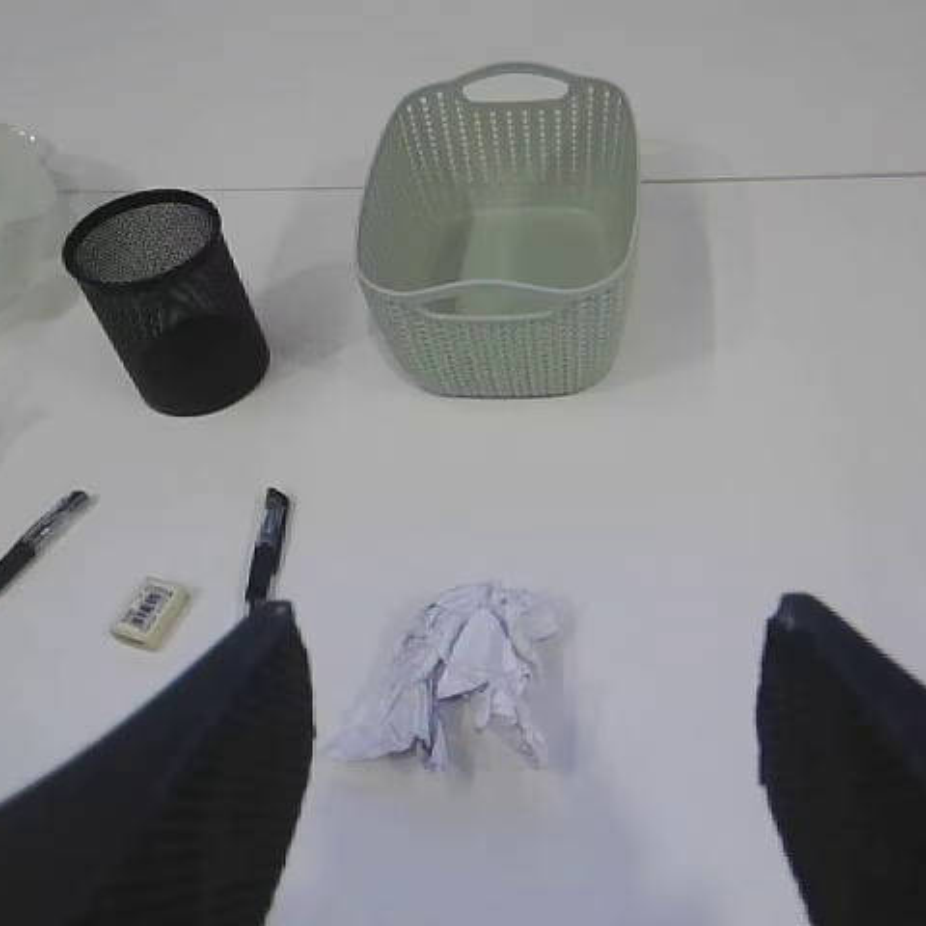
In your own frame, how far and which ways do you need to move to touch the paper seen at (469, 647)?
A: right by 21 mm; up by 180 mm; forward by 230 mm
B: left by 21 mm; up by 180 mm; forward by 230 mm
C: left by 21 mm; down by 180 mm; forward by 230 mm
D: right by 21 mm; down by 180 mm; forward by 230 mm
C
Say how far the tool tip is from the pen holder seen at (178, 284).
A: 886 mm
B: 1838 mm
C: 3813 mm
D: 427 mm
D
